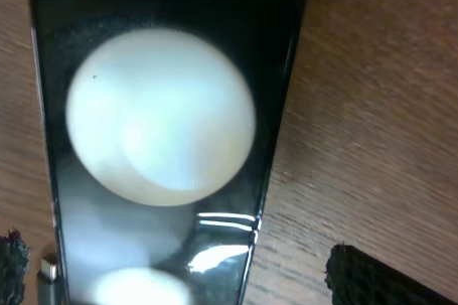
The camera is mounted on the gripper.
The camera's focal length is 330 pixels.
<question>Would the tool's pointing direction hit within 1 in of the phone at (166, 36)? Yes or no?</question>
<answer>No</answer>
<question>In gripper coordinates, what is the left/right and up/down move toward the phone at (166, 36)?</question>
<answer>0.004 m to the left, 0.059 m up</answer>
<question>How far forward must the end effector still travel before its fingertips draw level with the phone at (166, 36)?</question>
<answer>0.022 m</answer>
